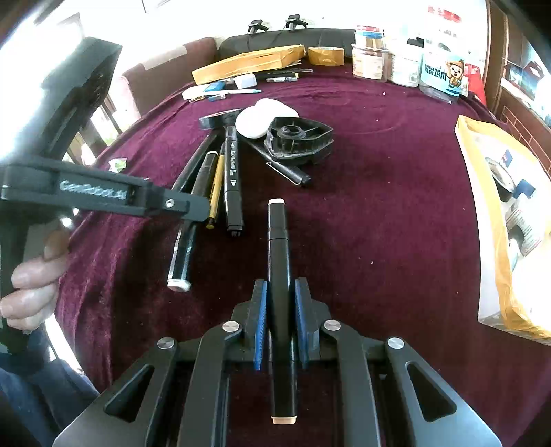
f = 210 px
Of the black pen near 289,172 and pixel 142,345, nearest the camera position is pixel 142,345.
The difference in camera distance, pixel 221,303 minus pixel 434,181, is -3.5 cm.
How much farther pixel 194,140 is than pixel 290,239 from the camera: 10.6 cm.
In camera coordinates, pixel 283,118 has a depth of 18.7 cm.
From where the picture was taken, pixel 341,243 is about 13.8 cm away.
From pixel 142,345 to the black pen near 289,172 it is 17.5 cm.
